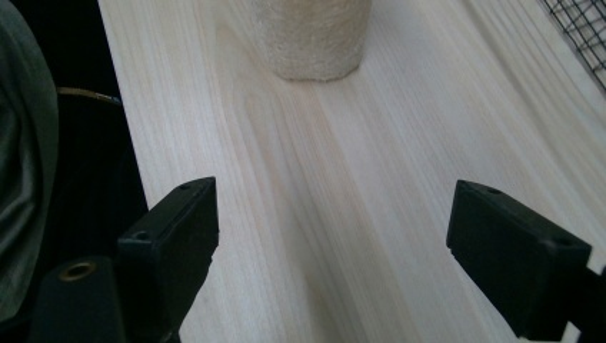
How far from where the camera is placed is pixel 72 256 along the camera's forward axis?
241 mm

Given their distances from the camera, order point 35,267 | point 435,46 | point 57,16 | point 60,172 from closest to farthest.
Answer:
1. point 435,46
2. point 35,267
3. point 60,172
4. point 57,16

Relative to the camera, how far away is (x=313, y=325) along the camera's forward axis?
146mm

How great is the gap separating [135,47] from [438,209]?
19.7 centimetres

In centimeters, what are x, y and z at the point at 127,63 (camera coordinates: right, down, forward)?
(-10.5, -6.5, 18.6)

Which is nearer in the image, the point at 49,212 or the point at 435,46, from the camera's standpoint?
the point at 435,46

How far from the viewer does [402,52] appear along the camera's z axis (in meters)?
0.175

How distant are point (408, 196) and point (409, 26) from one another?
0.324ft

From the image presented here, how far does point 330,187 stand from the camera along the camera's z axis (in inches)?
6.32

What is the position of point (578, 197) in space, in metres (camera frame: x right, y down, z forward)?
(0.135, 0.013, 0.151)

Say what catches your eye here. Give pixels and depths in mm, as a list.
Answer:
- cylinder [312, 35]: 141 mm

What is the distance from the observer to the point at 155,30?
0.623 ft

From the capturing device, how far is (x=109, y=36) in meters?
0.191

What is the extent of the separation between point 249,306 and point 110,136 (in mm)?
233

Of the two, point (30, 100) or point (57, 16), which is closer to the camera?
point (30, 100)

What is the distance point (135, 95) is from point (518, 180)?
213mm

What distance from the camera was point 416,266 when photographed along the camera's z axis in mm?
149

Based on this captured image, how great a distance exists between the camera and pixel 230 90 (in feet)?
0.581
